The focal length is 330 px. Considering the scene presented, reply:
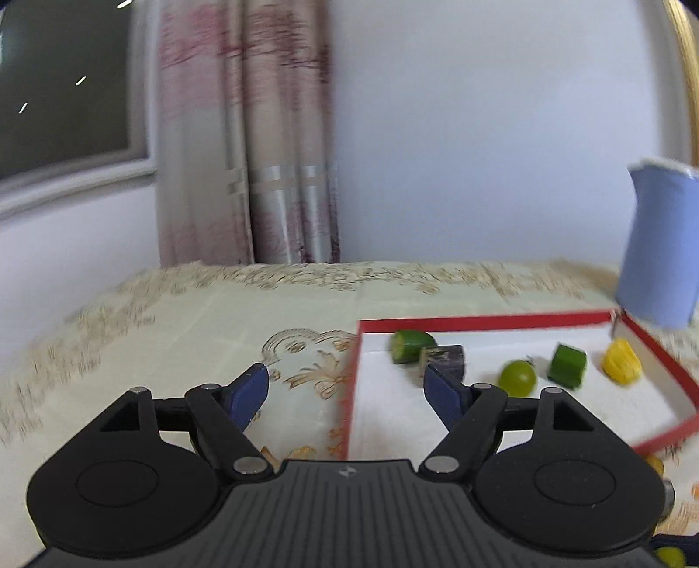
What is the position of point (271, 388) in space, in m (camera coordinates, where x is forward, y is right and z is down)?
(0.279, -0.068, 0.088)

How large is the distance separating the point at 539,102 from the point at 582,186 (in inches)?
11.61

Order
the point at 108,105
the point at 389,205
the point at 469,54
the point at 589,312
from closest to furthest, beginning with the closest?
1. the point at 589,312
2. the point at 108,105
3. the point at 469,54
4. the point at 389,205

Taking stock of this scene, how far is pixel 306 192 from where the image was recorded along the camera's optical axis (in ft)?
3.391

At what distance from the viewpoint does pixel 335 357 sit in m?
0.320

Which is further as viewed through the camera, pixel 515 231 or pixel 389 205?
pixel 389 205

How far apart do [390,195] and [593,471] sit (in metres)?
1.186

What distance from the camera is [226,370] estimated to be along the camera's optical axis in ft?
0.995

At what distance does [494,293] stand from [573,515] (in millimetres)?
434

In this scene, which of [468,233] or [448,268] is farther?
[468,233]

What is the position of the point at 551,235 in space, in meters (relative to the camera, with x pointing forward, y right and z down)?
(0.918, 0.672, -0.182)

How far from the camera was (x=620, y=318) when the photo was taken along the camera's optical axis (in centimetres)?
28.5

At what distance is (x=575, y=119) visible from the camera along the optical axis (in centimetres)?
71.7

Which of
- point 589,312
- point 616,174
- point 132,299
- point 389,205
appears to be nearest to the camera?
point 589,312

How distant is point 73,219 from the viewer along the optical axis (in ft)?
1.962

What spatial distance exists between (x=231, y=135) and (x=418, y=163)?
637 mm

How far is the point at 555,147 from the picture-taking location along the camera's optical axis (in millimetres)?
794

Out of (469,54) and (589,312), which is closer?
(589,312)

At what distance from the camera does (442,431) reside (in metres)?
0.218

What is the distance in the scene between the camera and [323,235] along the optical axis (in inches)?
43.81

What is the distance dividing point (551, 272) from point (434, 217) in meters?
0.650

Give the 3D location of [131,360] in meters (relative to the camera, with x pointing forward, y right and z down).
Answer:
(0.312, -0.248, 0.080)

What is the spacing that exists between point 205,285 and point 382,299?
290 mm
